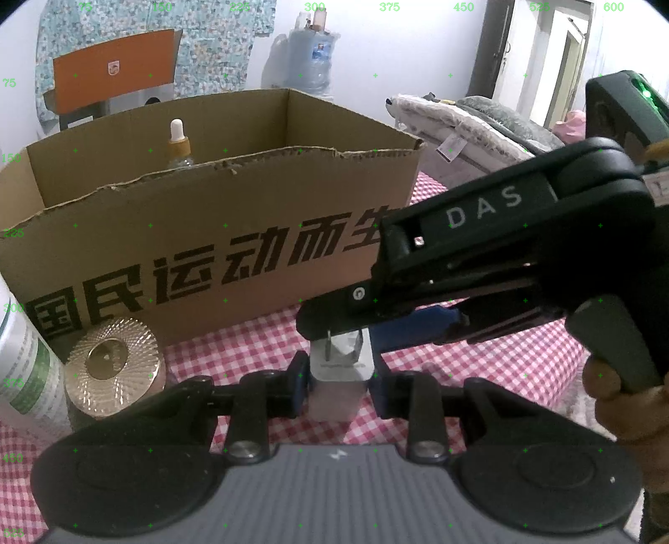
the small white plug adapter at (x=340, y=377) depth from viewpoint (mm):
110
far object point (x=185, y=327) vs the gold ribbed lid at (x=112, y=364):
point (x=185, y=327)
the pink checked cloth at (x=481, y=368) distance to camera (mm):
196
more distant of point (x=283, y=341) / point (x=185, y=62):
point (x=185, y=62)
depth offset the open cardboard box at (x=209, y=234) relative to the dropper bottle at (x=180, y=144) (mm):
-91
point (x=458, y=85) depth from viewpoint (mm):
2146
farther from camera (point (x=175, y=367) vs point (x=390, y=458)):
point (x=175, y=367)
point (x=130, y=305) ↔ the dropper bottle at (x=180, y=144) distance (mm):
166
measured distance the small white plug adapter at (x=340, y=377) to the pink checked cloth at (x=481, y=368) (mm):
135
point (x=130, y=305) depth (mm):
135
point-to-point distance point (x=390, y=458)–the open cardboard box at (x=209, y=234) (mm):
122
